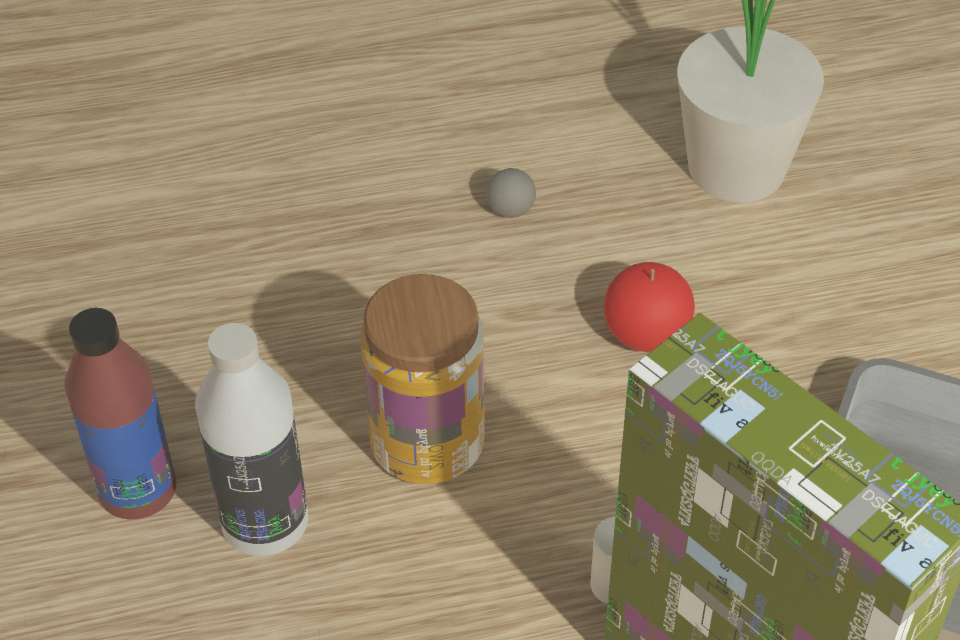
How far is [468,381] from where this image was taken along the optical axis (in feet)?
3.93

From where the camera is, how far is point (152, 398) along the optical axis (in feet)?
3.90

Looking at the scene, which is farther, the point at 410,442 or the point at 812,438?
the point at 410,442

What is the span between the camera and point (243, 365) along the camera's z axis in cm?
110.1

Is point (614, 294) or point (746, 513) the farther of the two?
point (614, 294)

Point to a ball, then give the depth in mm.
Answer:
(511, 192), 1409 mm

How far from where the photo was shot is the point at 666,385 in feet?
3.07

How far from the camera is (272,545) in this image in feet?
4.03

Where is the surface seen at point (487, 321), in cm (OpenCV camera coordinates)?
(0.6, 0.1, 137.0)

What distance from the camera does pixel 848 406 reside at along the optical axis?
4.129 feet

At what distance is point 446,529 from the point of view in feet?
4.10

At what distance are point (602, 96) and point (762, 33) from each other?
207 mm

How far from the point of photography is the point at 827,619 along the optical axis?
0.93 meters

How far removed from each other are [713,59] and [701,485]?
21.39 inches

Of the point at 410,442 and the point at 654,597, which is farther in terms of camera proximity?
the point at 410,442

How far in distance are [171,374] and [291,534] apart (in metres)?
0.18

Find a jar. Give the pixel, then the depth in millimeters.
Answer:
[424, 378], 1176 millimeters

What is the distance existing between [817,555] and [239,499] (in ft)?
1.42

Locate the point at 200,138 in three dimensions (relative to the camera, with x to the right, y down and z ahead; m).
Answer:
(-0.236, -0.153, 1.501)
